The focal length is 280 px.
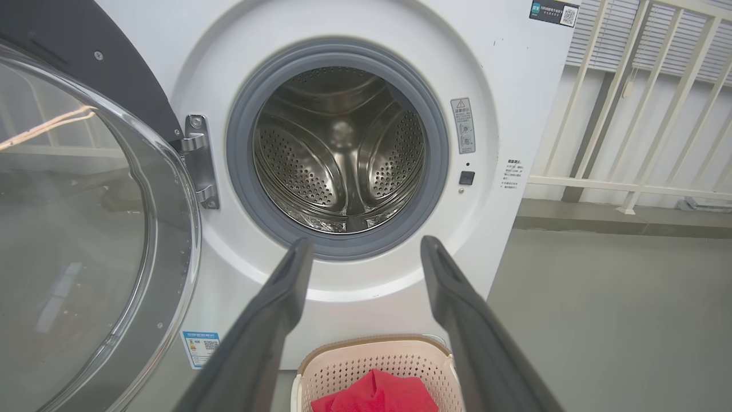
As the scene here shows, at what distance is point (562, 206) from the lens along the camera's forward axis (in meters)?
1.519

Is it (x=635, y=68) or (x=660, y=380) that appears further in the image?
(x=635, y=68)

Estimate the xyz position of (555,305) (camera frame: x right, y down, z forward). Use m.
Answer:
(0.655, 0.297, 0.963)

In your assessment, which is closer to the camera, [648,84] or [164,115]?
[164,115]

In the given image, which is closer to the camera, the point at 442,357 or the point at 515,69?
the point at 515,69

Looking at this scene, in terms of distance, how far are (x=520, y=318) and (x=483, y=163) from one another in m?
0.679

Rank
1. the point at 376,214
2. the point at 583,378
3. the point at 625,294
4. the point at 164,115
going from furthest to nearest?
the point at 625,294 → the point at 583,378 → the point at 376,214 → the point at 164,115

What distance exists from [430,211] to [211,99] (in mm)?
367

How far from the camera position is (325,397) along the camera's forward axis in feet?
1.716

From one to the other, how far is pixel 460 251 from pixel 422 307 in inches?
5.10

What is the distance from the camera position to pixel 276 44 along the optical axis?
1.160ft

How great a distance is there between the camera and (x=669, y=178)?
4.598 feet

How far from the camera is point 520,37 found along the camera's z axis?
0.340 meters

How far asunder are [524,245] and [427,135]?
1141mm

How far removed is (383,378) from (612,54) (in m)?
1.621

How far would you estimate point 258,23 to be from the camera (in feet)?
1.123

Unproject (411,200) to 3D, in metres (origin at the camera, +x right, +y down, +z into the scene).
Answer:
(0.074, -0.034, 0.474)

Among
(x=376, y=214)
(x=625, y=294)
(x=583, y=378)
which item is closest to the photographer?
(x=376, y=214)

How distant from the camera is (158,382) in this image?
53.7 centimetres

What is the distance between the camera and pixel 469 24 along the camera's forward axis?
0.340 meters

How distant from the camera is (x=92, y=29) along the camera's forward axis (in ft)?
0.733

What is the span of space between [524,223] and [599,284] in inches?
16.14

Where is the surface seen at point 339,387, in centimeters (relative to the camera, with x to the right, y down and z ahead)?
(-5.5, 32.1, 53.3)
